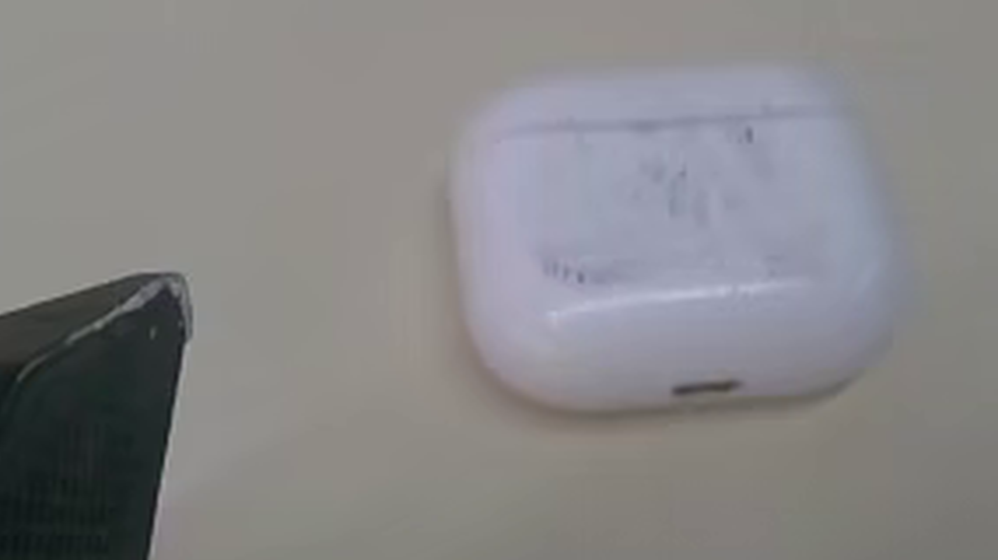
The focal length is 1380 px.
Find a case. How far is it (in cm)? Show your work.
Pixel: (674, 236)
Edges: (457, 257), (890, 220)
Size in pixels = √((890 - 457)² + (257 - 220)²) = 435 px
Actual size ≈ 5.0 cm
Depth = focal length · actual size / size in pixels = 1380 · 5.0 / 435 = 15.9 cm
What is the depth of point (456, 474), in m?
0.15
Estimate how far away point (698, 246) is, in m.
0.15
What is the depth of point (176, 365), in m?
0.10
